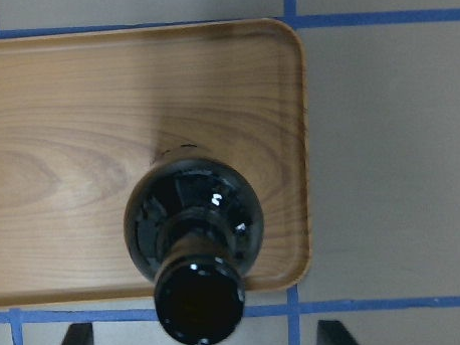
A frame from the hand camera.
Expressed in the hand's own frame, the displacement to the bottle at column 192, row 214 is 0 centimeters left, 3 centimeters up and 5 centimeters forward.
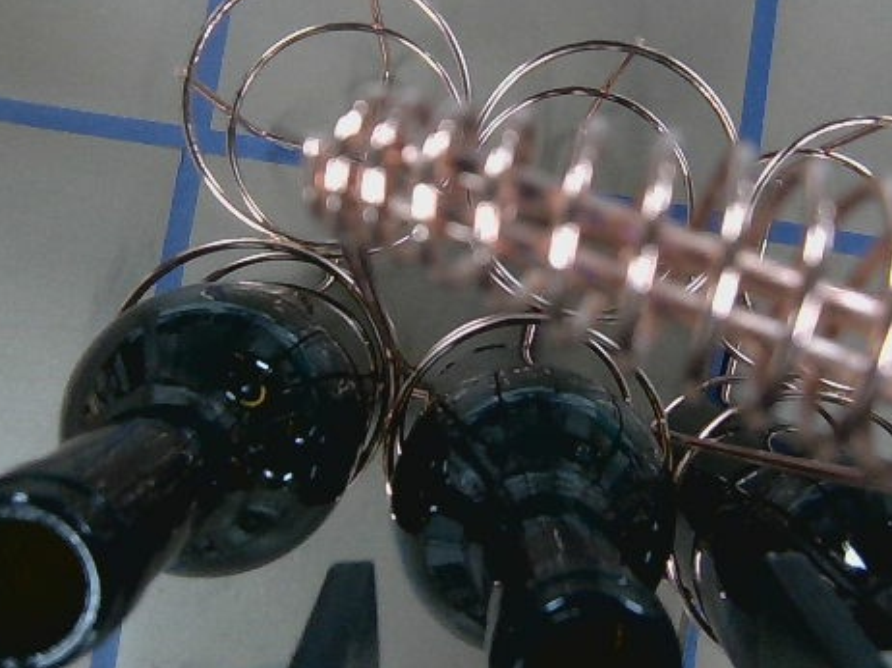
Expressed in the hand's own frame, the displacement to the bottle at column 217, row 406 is 7 centimeters left, 3 centimeters up and 3 centimeters forward.
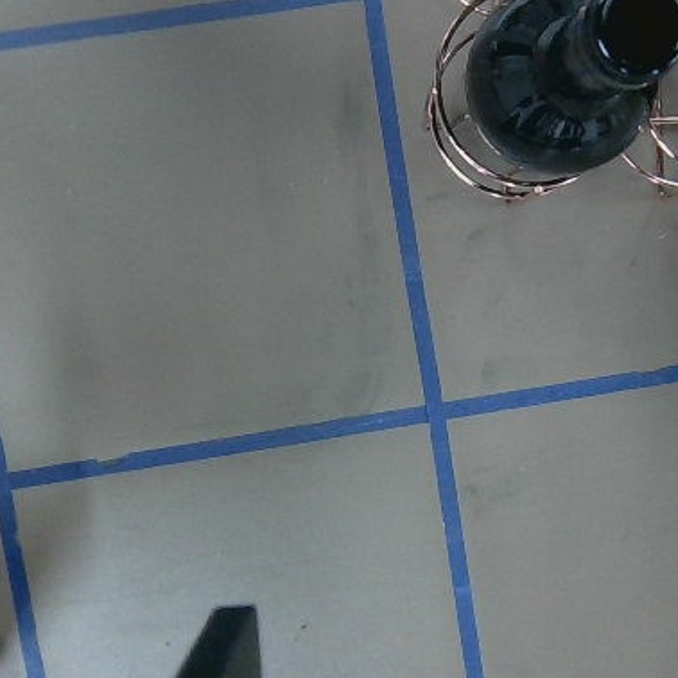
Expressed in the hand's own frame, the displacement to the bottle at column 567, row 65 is 2 centimeters right, 12 centimeters up and 10 centimeters forward.
